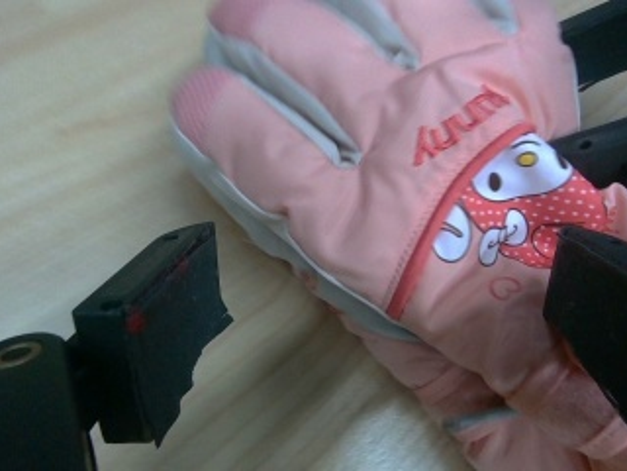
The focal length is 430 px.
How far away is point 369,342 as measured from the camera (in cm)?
13.1

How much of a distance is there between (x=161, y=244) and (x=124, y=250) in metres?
0.065

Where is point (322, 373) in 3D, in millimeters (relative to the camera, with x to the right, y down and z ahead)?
(3, 46, 141)

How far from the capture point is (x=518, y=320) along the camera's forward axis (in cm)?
9.4

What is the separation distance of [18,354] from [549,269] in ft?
0.339

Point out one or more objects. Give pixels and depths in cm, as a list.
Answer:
- glove (390, 177): 9.7 cm

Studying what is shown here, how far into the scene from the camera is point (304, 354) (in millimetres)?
143

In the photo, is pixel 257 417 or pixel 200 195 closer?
pixel 257 417

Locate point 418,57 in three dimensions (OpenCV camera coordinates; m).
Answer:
(0.026, -0.044, 0.104)

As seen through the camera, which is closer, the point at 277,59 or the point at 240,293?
the point at 277,59

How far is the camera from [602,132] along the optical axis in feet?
0.339

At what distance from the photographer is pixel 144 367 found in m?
0.069

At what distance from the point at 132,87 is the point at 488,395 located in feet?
0.550

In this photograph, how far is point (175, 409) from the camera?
0.078 meters

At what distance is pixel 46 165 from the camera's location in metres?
0.154

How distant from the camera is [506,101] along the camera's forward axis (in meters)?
0.098

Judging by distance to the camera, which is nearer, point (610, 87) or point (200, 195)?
point (200, 195)

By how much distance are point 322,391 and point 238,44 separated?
10.6 centimetres
